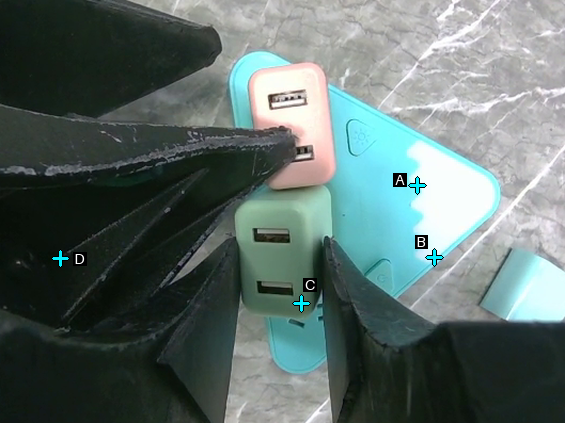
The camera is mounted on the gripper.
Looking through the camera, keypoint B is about 196 millimetres away.
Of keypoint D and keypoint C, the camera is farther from keypoint C.
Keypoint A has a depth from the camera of 189 millimetres.
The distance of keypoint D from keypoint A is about 146 millimetres.
